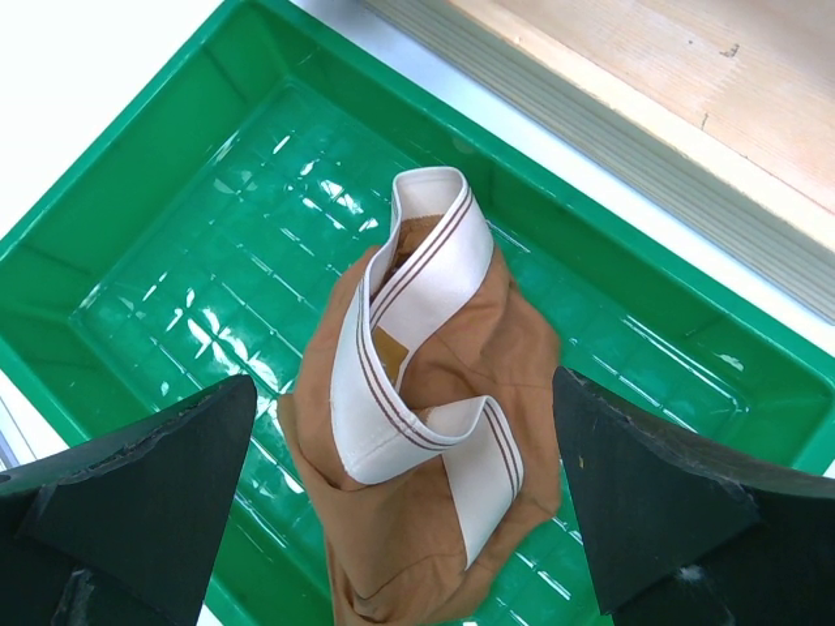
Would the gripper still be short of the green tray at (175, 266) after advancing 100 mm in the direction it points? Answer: yes
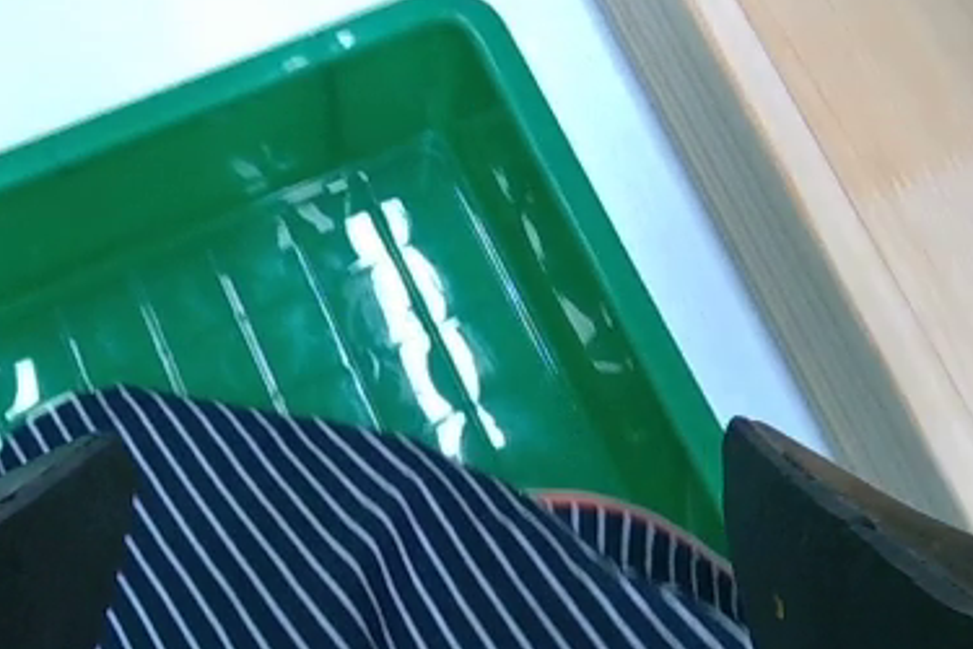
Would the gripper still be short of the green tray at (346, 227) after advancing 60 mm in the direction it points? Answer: yes
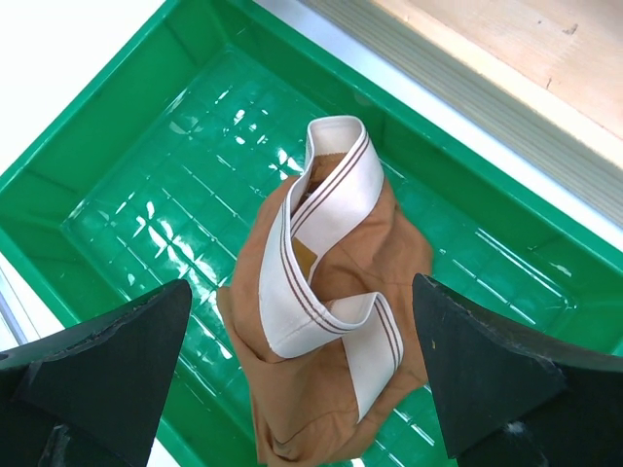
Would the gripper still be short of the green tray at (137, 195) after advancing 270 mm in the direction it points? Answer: no
